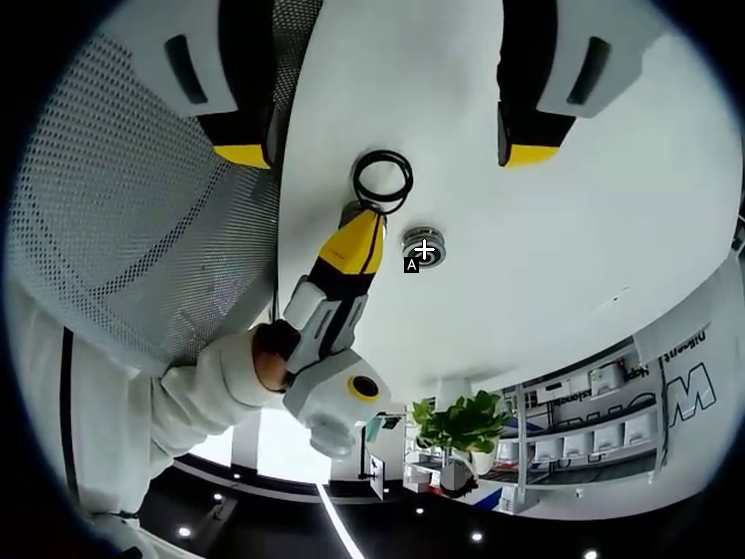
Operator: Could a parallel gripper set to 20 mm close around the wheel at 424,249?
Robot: No.
